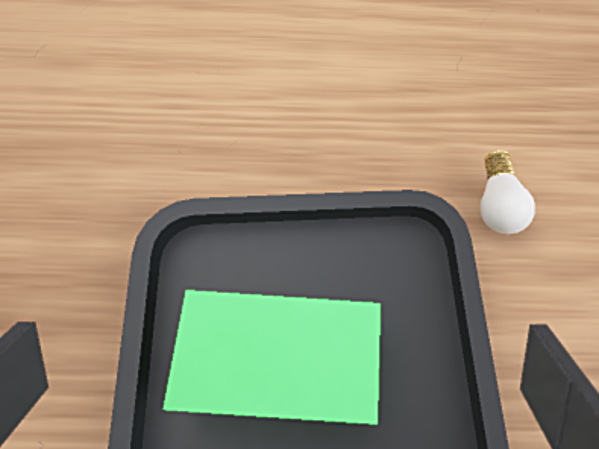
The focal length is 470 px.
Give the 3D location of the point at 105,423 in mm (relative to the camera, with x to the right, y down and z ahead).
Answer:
(-73, 75, 194)

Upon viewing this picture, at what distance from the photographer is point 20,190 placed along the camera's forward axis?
229 mm

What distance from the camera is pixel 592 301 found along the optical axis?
199 millimetres

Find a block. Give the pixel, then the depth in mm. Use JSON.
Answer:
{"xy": [276, 357], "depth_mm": 161}

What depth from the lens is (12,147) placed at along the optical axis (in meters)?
0.237

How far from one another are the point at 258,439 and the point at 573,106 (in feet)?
0.712

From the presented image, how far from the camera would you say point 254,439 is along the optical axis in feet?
0.612

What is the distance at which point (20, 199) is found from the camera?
0.227m

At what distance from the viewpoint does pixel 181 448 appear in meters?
0.187

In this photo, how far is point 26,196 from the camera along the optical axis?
228 mm

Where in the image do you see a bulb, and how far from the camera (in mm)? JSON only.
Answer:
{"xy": [505, 196], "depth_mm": 194}

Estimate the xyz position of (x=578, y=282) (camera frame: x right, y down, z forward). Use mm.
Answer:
(124, 26, 202)

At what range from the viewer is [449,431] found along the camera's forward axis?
0.602 ft
